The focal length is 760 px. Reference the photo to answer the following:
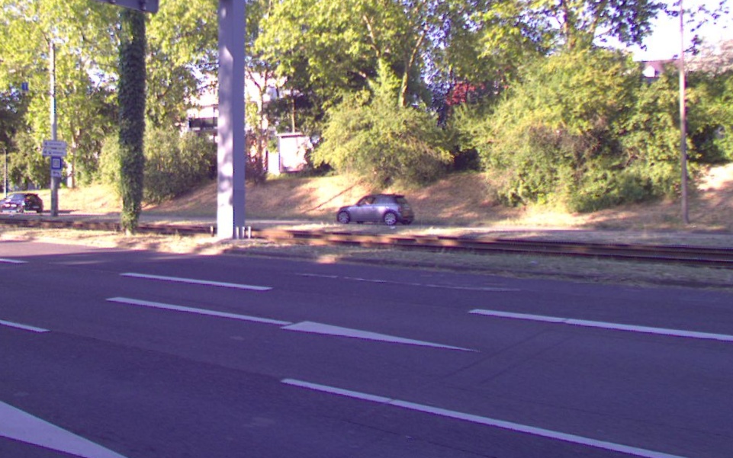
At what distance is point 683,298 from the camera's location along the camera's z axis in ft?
30.3

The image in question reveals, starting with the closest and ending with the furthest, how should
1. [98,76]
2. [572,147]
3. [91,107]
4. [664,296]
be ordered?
[664,296]
[572,147]
[98,76]
[91,107]

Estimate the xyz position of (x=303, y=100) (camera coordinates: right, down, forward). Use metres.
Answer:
(-5.12, -10.07, 61.53)

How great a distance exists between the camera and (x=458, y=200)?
134 ft

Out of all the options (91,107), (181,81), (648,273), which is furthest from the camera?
(91,107)

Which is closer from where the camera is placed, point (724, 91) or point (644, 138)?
point (644, 138)

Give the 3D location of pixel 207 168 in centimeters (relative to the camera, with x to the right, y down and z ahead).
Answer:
(-1266, -465, 5925)

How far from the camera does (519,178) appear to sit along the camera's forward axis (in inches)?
1536

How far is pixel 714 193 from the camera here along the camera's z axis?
118 feet

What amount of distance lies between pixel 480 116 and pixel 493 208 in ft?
25.8

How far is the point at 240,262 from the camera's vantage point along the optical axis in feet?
40.9

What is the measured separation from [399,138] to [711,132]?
1484 cm

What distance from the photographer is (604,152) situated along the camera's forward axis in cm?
3826

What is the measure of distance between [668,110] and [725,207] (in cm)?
508

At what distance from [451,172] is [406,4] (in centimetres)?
970

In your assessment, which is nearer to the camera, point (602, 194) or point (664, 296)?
point (664, 296)

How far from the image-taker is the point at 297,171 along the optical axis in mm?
55338

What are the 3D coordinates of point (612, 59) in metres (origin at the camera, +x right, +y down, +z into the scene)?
(10.85, -7.51, 36.39)

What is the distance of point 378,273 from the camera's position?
1107cm

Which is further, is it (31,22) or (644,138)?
(31,22)

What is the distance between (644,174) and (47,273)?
102 feet

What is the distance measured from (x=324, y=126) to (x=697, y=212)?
84.3 ft

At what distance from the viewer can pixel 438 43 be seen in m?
52.0
